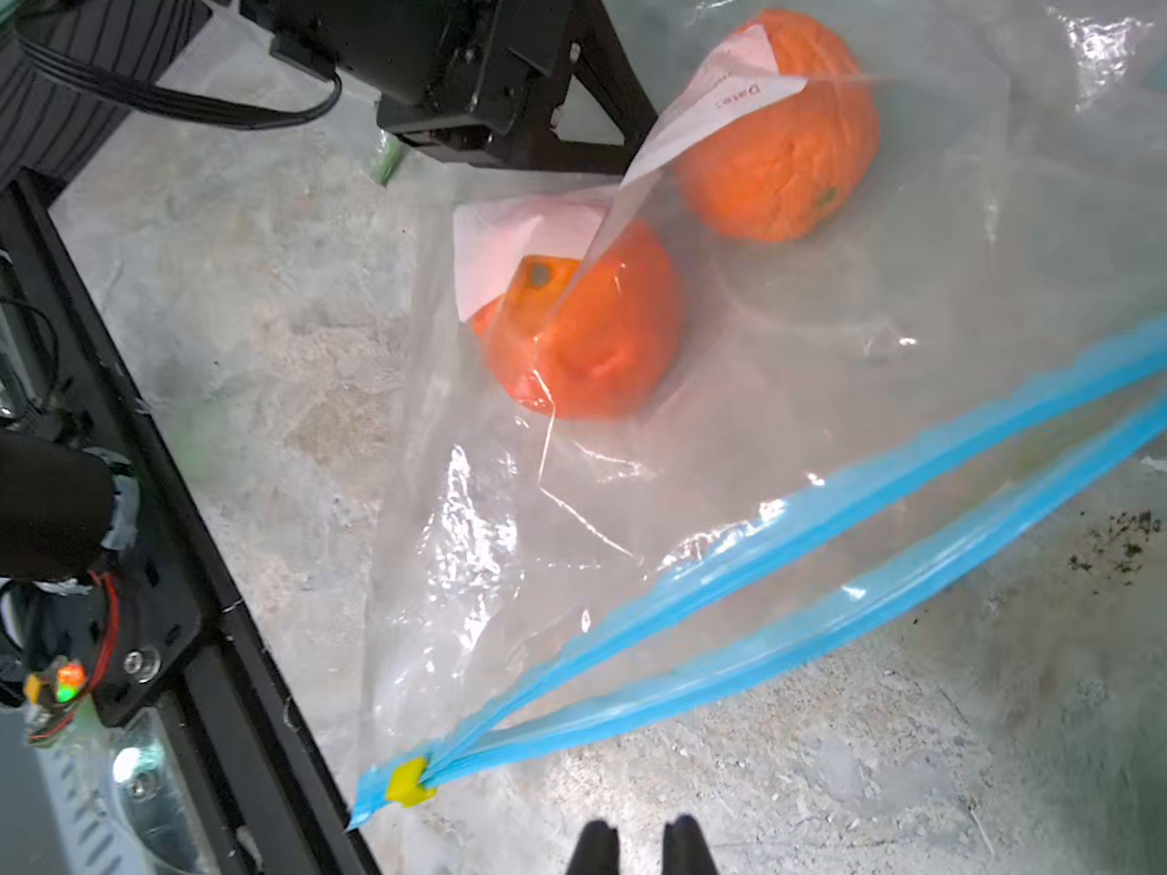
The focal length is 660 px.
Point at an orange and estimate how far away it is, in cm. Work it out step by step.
Position in the image: (578, 344)
Edges: (488, 365), (680, 303)
Apparent size = sqrt((680 - 488)^2 + (365 - 303)^2) = 202 px
Actual size: about 7.1 cm
Distance = focal length * actual size / apparent size = 660 * 7.1 / 202 = 23.2 cm
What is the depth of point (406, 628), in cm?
27.3
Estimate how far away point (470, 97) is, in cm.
19.1
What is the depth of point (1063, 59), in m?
0.240
